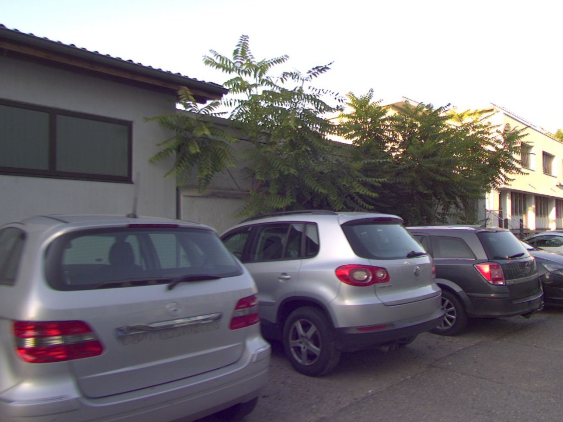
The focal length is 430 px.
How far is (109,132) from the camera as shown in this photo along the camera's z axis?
7.06 m

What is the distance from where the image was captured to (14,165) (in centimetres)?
607

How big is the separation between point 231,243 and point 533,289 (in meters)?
4.86

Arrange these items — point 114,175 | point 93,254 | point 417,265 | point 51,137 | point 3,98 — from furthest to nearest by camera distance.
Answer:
point 114,175
point 51,137
point 3,98
point 417,265
point 93,254

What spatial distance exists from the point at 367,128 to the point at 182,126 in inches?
196

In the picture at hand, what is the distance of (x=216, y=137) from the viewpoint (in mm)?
7804

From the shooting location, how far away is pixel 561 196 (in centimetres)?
4071

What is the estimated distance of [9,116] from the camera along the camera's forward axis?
610 cm

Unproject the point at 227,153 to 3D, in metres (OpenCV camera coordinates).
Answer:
(-0.94, -0.97, 7.64)

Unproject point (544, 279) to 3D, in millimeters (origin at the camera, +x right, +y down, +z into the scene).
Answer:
(3780, 949, 6271)

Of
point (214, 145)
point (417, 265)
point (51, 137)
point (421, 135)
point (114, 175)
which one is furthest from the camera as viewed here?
point (421, 135)

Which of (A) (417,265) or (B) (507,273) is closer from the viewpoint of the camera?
(A) (417,265)

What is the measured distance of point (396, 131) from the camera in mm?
11909

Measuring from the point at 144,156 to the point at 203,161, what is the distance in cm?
114

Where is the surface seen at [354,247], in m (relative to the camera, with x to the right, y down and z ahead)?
(0.71, 0.35, 4.22)

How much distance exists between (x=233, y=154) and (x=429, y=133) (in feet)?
18.3

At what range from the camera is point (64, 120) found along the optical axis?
6.53 metres

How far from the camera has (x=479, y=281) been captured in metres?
5.69

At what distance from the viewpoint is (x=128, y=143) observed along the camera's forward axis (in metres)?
7.24

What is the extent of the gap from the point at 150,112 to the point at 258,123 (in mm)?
1982

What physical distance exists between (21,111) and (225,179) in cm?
380

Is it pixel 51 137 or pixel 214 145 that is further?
pixel 214 145

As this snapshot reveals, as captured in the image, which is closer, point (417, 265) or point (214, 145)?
point (417, 265)
